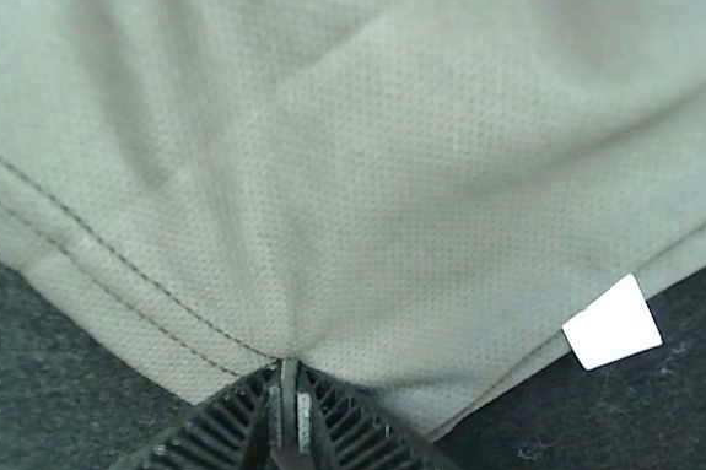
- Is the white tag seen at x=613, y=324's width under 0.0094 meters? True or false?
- false
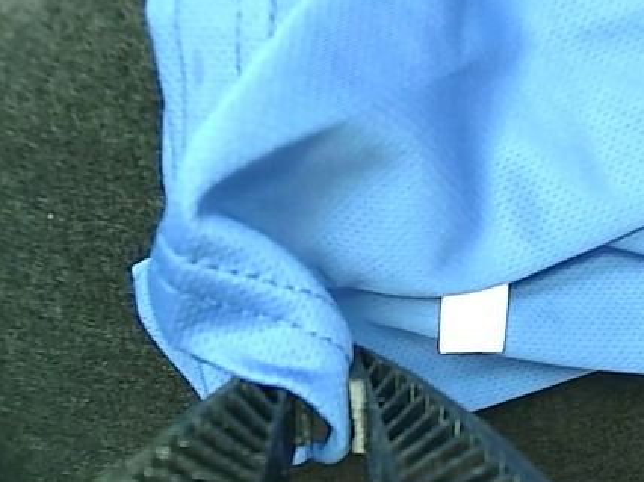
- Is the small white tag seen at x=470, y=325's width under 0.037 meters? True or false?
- true
